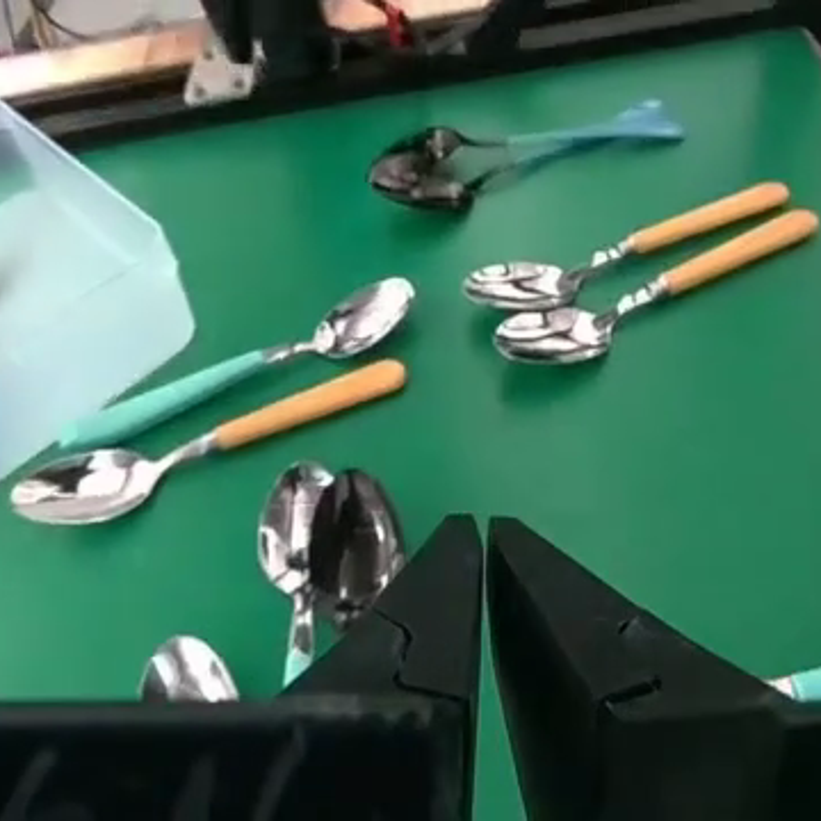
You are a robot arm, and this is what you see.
> How far is the light blue handle near (147, 409) in front of your fingers, counting only the gripper's forward direction? Report lengths in cm. No need to be exact. Tell me briefly.
Looks like 25 centimeters.
> How should I move, left or right, to get my gripper in line with the light blue handle near (147, 409)? Tell me briefly.
Left for the light blue handle near (147, 409).
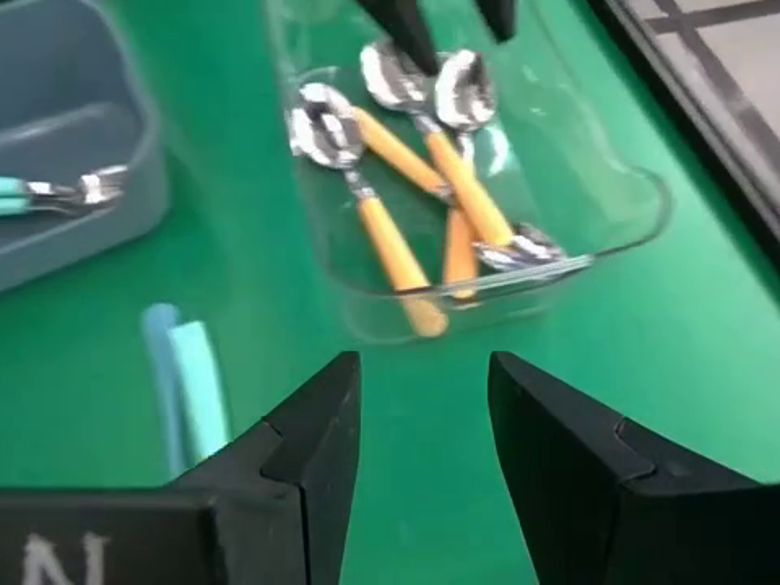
> How far is the metal spoon near (322, 122) in front of your fingers, counting only the gripper's forward direction? Report lengths in cm. No need to be exact. Tell me briefly.
Looks like 29 centimeters.
> How should I move, left or right, to get my gripper in line with the metal spoon near (322, 122)? Tell me briefly.
Left for the metal spoon near (322, 122).
